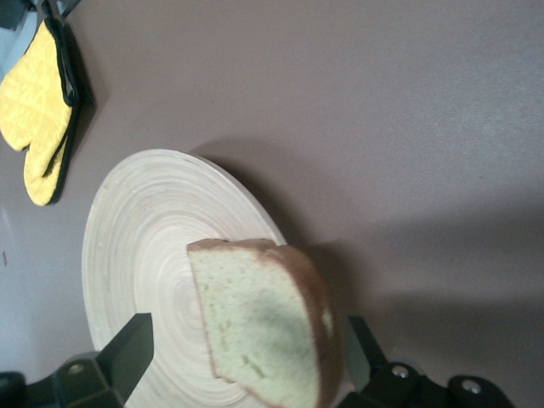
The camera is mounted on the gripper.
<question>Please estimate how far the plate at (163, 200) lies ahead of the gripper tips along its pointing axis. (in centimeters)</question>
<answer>15 centimeters</answer>
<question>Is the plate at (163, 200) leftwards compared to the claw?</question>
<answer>Yes</answer>
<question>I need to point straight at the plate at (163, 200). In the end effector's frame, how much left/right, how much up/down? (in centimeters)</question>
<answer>9 centimeters to the left, then 5 centimeters up</answer>
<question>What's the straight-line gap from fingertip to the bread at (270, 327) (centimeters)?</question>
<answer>5 centimeters</answer>
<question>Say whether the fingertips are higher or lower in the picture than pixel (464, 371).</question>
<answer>Higher</answer>
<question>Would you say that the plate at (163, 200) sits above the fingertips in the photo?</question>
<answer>Yes</answer>
